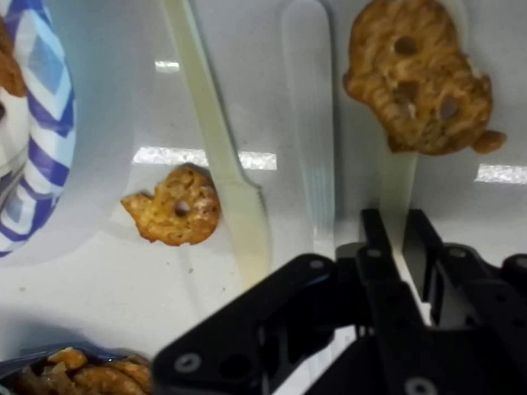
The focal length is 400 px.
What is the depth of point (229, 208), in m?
0.171
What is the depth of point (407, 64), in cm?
13.2
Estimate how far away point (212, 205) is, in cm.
16.9
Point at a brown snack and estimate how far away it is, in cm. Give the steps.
Position in the image: (172, 225)
Opposite edges: (160, 183), (195, 243)
Span in pixels = sqrt((195 - 160)**2 + (243 - 183)**2) = 69 px
Actual span ~ 2.9 cm
Depth = focal length * actual span / span in pixels = 400 * 2.9 / 69 = 16.8 cm
